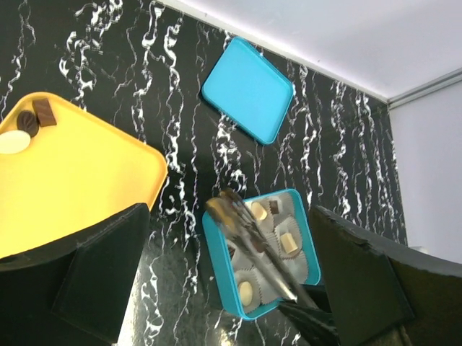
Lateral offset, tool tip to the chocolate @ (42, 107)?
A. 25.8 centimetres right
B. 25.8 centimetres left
B
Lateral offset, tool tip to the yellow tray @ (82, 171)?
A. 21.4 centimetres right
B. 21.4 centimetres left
B
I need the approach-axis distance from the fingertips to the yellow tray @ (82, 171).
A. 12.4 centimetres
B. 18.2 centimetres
B
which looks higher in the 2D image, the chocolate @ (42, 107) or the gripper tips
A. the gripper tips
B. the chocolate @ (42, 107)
B
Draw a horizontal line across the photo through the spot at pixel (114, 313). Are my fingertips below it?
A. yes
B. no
B
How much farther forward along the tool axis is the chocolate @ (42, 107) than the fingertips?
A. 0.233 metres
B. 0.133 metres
A
